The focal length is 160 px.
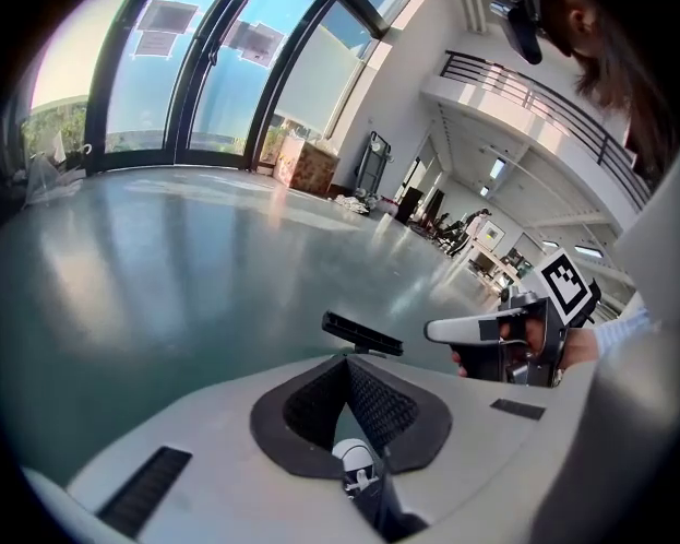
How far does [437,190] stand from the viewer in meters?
5.702

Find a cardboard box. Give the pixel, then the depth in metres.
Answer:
(307, 166), 1.555 metres

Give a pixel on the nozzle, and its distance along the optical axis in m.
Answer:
(362, 334), 0.398 m

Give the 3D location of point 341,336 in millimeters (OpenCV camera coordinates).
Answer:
(2, 157, 384)

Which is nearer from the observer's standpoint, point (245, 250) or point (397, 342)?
point (397, 342)

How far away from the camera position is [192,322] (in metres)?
0.298

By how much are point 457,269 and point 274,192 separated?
237.0 centimetres

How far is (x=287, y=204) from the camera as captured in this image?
3.694 feet

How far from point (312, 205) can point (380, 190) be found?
2.326m

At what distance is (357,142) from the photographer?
1.960 meters

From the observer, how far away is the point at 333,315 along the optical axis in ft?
1.257

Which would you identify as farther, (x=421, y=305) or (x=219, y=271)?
(x=421, y=305)

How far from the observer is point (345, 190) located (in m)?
2.417

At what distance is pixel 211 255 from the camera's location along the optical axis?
47.4cm

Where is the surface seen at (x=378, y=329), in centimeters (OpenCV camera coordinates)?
(12.7, 19.1, 52.7)

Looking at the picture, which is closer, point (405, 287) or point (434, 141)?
point (405, 287)

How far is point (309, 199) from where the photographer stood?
1.486 m

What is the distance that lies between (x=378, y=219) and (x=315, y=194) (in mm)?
871

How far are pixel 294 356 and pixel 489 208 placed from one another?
25.533 feet
